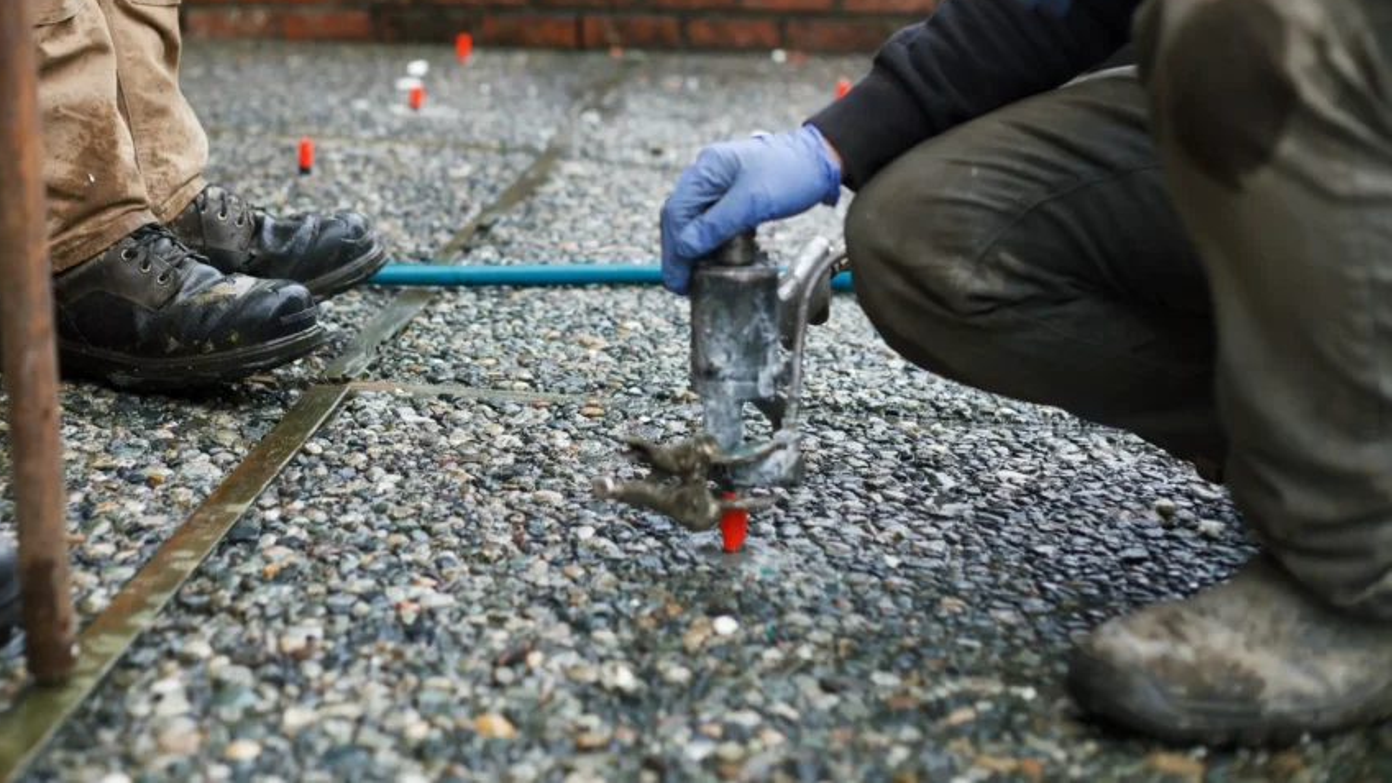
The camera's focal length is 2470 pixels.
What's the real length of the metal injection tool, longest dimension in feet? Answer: About 0.8ft
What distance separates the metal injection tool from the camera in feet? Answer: About 6.3ft
